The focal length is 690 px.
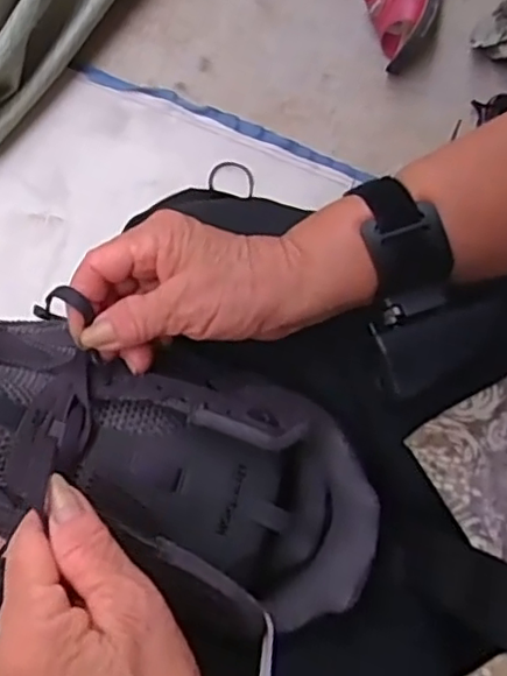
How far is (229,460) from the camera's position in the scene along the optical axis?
368 millimetres

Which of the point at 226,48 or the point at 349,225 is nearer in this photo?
the point at 349,225

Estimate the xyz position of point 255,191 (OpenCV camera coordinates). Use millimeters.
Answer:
(3, -191, 881)

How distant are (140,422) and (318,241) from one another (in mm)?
124

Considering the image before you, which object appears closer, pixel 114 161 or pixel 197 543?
pixel 197 543

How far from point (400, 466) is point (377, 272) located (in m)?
0.138

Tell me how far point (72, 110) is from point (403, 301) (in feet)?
2.194

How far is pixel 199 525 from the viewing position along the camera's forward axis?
364 millimetres

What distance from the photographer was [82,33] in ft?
2.716

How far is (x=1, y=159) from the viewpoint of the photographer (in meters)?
0.843

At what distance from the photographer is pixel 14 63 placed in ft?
2.535

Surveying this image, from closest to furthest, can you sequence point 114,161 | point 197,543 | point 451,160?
point 451,160 < point 197,543 < point 114,161

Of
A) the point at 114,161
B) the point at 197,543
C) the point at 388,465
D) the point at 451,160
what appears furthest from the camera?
the point at 114,161

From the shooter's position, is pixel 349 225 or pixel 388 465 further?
pixel 388 465

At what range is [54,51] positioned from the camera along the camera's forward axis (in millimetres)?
813

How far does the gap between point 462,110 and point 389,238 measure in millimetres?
695

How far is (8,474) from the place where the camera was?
34.0 cm

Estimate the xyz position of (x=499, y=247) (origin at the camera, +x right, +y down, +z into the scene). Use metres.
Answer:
(0.114, -0.045, 0.338)

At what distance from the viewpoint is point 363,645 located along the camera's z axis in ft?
1.276

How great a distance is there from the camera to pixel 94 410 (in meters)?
0.350

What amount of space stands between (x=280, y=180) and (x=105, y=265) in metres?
0.597

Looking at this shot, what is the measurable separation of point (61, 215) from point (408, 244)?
0.612 m

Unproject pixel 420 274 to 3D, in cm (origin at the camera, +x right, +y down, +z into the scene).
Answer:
(7.8, -3.3, 34.1)
